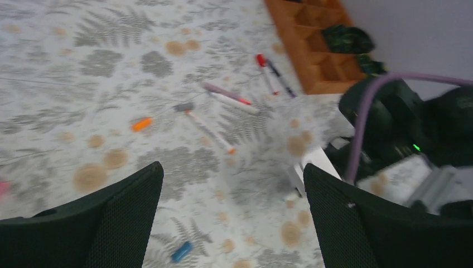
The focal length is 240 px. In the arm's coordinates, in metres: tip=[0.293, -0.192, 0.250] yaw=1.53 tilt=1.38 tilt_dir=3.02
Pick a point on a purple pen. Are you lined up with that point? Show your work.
Purple pen: at (211, 87)
Where the gripper would land if lowered vertically: (170, 221)
Offset right in the picture ≈ 0.042 m
Offset up in the picture ≈ 0.247 m
Picture right, in the arm's axes = (cos(yaw), sin(yaw)) = (cos(1.53), sin(1.53)) = (0.041, 0.999)
Picture up, in the arm's axes = (-sin(yaw), cos(yaw)) = (-0.999, 0.041)
Move = offset right × picture right + offset up × picture up = 0.042 × (0.041, 0.999) + 0.247 × (-0.999, 0.041) = (-0.245, 0.052) m
Goal = tip + move = (0.293, -0.192) + (-0.245, 0.052) = (0.048, -0.140) m
Distance to move = √((-0.245)² + 0.052²) = 0.250 m
Lined up (within 0.02 m)? 0.250 ≥ 0.02, so no
